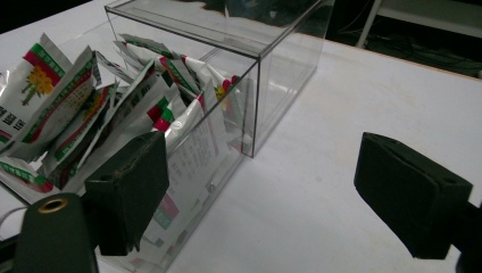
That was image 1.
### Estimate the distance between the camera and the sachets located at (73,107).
About 16.0cm

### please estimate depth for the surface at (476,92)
About 32.3cm

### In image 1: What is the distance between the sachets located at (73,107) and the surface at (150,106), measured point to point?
About 6.8cm

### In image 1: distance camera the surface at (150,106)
About 13.0cm

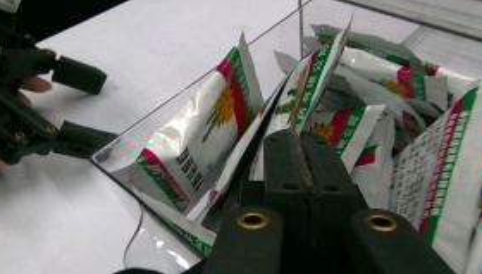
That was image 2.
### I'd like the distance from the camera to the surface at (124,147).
About 15.3cm

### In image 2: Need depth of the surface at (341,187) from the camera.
About 8.2cm

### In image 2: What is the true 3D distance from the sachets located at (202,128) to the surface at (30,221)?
About 16.9cm

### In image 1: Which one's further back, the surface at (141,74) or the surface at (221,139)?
The surface at (221,139)

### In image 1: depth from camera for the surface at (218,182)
About 20.4cm

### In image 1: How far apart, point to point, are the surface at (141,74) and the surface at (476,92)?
About 41.2cm

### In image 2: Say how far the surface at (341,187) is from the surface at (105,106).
About 29.5cm

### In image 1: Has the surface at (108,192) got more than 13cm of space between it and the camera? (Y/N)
N

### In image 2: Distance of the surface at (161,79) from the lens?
About 35.7cm

